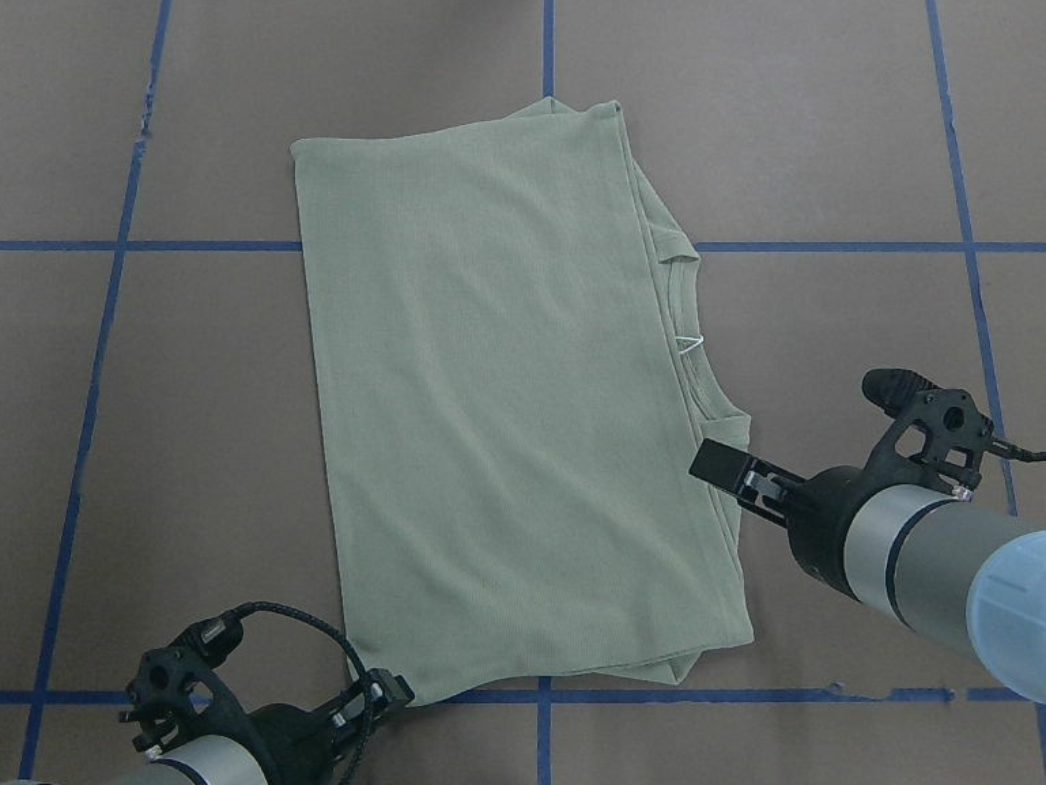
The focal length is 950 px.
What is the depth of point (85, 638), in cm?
76.6
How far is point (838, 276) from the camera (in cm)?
89.3
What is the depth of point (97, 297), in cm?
87.4
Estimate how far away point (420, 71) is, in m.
0.97
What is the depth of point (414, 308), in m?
0.86
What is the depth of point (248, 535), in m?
0.80
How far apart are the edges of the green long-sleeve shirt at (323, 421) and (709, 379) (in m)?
0.34
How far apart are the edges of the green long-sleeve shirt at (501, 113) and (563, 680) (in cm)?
52.8
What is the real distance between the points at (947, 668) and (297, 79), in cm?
81.5
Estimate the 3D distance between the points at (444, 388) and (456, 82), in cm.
33.5
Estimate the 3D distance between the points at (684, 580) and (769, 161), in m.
0.42
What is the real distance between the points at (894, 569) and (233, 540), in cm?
54.7
